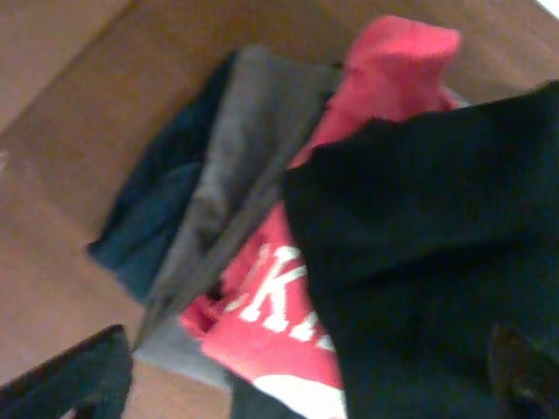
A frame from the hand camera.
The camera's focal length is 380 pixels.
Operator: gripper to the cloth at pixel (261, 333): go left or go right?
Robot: left
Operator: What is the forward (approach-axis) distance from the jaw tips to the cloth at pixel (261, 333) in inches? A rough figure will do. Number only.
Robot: 2
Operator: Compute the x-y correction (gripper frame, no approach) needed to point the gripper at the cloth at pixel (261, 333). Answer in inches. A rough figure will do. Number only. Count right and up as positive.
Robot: -1, -2
